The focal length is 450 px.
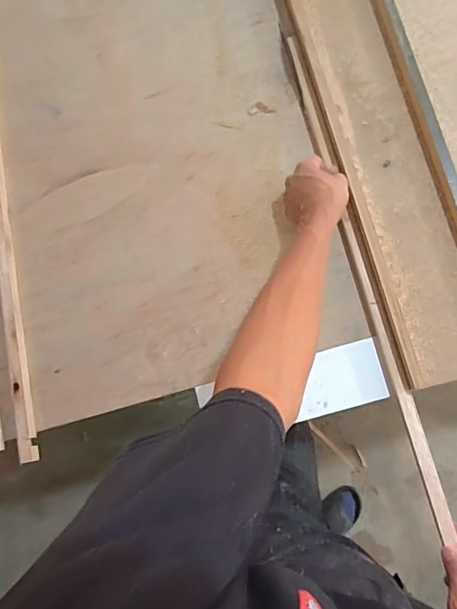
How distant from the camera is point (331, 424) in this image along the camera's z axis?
1.336 metres

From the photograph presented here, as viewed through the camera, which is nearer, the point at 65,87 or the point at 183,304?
the point at 183,304

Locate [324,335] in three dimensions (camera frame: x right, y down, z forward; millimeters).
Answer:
(137, 44, 612)

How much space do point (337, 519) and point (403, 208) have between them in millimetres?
997

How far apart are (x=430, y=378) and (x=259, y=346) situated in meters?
0.303

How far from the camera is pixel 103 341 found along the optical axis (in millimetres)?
648

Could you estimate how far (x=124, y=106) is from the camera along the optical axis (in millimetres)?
707

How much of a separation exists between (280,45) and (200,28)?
0.422ft

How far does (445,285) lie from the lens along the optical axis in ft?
1.902

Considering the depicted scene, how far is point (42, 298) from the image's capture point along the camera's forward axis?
673 millimetres

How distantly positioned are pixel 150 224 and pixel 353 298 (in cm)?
31.8

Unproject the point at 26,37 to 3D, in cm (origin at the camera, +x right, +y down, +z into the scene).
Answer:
(-31.2, -41.7, 74.6)

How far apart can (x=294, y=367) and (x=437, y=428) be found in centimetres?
112.6

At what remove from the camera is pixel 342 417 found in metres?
1.324

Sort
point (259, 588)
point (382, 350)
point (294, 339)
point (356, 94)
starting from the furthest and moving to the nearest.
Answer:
point (356, 94) > point (382, 350) > point (294, 339) > point (259, 588)

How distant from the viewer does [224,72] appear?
2.281 feet

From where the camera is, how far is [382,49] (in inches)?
25.31

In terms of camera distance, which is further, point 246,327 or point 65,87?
point 65,87

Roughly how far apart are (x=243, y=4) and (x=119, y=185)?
34.2 centimetres

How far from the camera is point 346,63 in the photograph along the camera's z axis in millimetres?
649

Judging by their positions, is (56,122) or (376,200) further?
(56,122)

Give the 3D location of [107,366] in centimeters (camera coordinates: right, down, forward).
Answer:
(-16.8, 8.9, 64.1)

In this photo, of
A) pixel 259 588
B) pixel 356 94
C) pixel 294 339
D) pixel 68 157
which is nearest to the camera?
pixel 259 588
